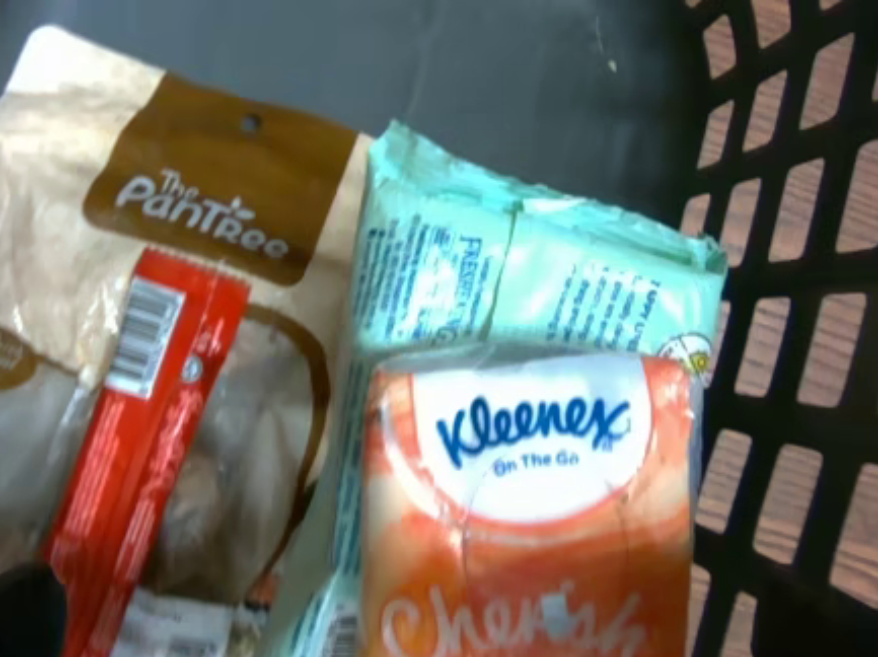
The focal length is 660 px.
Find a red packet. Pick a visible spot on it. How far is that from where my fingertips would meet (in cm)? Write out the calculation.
Where the fingertips would meet: pixel (397, 600), depth ≈ 9.5 cm
Red packet: pixel (187, 303), depth ≈ 19.5 cm
Forward = object depth - fingertip depth = 19.5 - 9.5 = 10.0 cm
Right of the fingertips ≈ -6.3 cm
Down from the fingertips ≈ -5.3 cm
Distance = sqrt(forward^2 + right^2 + down^2) = sqrt(10.0^2 + (-6.3)^2 + (-5.3)^2) = 13.0 cm
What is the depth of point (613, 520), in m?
0.101
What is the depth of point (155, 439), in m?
0.191
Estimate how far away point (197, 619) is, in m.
0.201
